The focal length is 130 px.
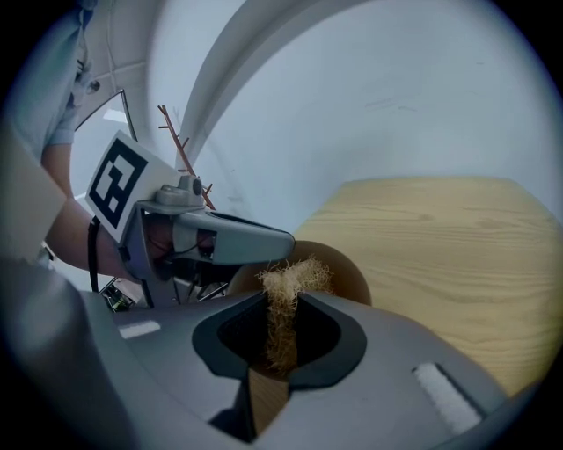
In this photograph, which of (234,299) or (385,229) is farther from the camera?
(385,229)

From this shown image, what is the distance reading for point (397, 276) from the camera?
117 millimetres

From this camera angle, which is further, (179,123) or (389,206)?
(179,123)

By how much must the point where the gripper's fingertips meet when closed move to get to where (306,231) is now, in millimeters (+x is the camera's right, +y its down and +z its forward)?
(58, -33, 172)

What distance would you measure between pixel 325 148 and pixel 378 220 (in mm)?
344

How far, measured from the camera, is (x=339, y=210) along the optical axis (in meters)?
0.30

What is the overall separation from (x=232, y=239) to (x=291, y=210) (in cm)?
65.0

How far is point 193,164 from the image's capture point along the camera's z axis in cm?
129.8

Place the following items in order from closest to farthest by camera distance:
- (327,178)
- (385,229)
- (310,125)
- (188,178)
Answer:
(188,178) < (385,229) < (310,125) < (327,178)

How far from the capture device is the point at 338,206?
1.056 feet

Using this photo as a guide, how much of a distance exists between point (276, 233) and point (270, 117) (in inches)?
22.95

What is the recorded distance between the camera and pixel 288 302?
90mm

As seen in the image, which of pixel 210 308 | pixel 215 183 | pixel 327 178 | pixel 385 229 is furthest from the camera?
pixel 215 183

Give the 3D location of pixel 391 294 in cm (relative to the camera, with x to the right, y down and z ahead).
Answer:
(11.4, 7.6, 10.5)

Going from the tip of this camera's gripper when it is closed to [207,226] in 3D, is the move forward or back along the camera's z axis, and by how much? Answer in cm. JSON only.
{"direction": "back", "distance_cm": 2.2}

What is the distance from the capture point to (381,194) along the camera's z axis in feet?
0.93

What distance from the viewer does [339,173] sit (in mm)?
455

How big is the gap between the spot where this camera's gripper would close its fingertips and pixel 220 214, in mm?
90

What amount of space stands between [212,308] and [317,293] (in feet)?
0.24

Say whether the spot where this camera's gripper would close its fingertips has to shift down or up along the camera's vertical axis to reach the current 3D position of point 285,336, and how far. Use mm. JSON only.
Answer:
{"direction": "down", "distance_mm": 42}

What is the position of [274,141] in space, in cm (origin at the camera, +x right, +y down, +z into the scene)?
(-3.3, -36.3, 53.8)

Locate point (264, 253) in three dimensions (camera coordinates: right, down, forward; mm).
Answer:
(-15, 26, 110)

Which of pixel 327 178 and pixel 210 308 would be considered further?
pixel 327 178

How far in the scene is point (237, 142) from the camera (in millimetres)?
682

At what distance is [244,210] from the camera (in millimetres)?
1099

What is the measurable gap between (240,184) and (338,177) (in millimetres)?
681

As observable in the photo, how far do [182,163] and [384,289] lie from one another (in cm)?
200.4
